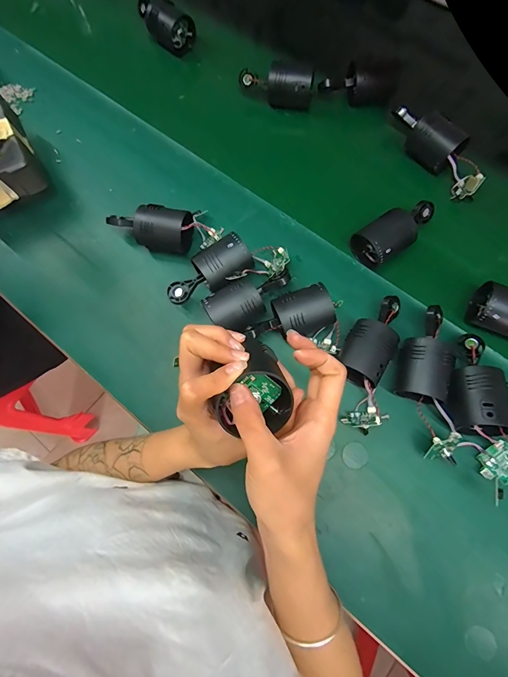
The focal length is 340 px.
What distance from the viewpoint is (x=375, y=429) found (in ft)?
1.342

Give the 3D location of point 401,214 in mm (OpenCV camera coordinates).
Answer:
(197, -165, 452)

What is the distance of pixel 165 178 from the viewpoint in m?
0.515

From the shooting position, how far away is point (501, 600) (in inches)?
14.14

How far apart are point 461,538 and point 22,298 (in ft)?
2.092

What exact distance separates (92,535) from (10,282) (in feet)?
1.337

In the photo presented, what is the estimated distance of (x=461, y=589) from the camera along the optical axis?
0.364 metres

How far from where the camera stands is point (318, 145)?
648 millimetres

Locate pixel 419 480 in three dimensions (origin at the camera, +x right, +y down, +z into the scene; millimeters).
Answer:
(193, 166, 395)

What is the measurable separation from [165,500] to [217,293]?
0.766 ft

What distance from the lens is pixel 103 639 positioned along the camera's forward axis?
0.190 m

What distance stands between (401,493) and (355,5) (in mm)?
923

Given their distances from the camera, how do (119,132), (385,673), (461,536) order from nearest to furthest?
1. (461,536)
2. (119,132)
3. (385,673)

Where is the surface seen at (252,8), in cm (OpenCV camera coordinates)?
(-0.5, -78.3, 80.5)

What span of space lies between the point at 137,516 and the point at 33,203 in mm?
486

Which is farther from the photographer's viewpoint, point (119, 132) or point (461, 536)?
point (119, 132)

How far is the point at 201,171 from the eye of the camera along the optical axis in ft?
1.705

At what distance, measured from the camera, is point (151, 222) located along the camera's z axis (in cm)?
44.1

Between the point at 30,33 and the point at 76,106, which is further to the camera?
the point at 30,33

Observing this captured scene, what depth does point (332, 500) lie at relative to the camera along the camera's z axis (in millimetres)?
393

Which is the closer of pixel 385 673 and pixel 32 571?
pixel 32 571

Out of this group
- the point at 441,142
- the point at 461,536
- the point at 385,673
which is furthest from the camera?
the point at 385,673

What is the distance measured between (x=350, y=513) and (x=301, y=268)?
310mm
